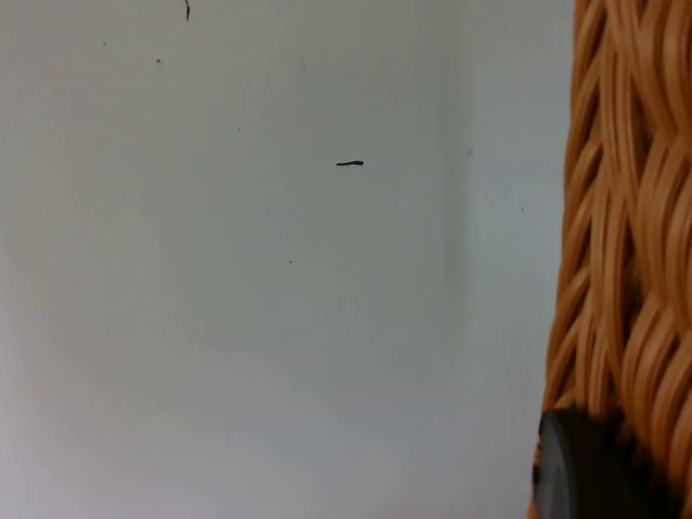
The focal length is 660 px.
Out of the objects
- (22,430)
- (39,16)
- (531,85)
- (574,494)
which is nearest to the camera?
(574,494)

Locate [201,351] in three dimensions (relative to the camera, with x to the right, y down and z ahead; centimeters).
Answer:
(-7.2, 3.9, 32.1)

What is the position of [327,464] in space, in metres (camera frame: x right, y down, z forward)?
(-0.013, 0.105, 0.360)

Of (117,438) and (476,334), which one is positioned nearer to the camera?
(117,438)

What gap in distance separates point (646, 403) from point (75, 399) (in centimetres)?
27.0

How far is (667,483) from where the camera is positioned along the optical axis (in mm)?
94

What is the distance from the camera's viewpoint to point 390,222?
343mm

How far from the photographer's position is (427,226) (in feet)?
1.154

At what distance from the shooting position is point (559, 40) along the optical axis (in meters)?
0.357

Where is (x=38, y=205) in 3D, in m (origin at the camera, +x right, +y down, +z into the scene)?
(-0.131, -0.028, 0.282)

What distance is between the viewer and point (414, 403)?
373mm

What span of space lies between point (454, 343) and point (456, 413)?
1.70 inches

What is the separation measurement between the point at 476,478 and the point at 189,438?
0.176 m

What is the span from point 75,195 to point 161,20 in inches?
3.27

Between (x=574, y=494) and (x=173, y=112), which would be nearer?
(x=574, y=494)

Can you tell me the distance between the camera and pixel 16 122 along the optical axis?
27.2 cm

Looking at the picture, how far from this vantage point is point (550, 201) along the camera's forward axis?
1.238 feet

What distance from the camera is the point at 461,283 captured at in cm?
36.7

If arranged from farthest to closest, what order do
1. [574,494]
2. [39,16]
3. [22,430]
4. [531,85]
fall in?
[531,85] > [22,430] > [39,16] > [574,494]

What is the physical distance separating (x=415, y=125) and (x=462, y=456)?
0.639 ft

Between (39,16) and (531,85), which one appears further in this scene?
(531,85)

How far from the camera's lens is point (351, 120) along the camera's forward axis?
0.324 meters

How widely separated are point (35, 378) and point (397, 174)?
19.5 centimetres
